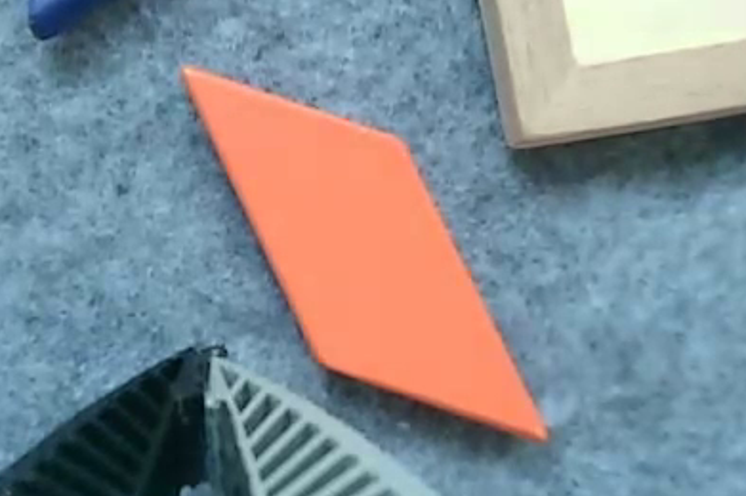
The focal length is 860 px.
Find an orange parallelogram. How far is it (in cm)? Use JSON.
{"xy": [340, 206], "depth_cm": 12.3}
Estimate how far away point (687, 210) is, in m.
0.13
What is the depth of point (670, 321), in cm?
12.9
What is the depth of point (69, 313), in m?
0.13
